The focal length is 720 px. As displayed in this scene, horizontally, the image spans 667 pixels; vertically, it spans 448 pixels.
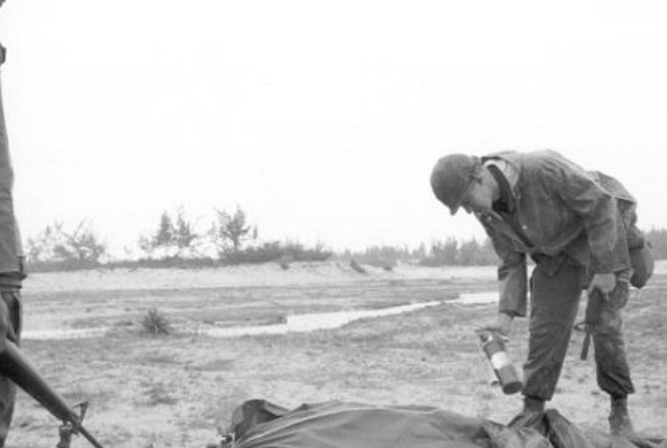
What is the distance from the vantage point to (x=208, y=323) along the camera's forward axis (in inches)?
536

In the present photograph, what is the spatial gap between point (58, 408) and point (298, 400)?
3273mm

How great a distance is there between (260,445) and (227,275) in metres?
27.6

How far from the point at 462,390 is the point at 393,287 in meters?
20.8

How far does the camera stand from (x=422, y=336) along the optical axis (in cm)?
1064

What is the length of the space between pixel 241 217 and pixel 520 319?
2562cm

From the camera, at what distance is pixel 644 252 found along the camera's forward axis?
16.4 ft

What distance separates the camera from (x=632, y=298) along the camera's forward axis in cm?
1735

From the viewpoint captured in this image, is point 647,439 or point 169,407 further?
point 169,407

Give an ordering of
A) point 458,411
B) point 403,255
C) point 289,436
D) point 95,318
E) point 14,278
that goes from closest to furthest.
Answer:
point 14,278 < point 289,436 < point 458,411 < point 95,318 < point 403,255

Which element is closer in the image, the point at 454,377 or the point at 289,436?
the point at 289,436

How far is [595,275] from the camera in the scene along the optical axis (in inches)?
168

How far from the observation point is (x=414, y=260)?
153 feet

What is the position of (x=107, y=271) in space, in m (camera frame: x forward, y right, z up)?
(28.99, -9.20, -1.94)

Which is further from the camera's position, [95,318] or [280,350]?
[95,318]

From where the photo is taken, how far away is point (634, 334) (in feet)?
34.3

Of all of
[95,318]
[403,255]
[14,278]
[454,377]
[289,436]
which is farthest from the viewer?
[403,255]

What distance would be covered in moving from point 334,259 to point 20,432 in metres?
30.1

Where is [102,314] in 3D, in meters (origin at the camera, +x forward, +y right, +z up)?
(15.99, -5.19, -2.03)

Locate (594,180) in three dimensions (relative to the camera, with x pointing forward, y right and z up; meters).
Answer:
(4.25, 1.52, 0.25)

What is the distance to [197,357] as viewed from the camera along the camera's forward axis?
8509 mm

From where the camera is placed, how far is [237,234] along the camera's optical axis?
37444 mm

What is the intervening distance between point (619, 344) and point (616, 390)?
0.29m
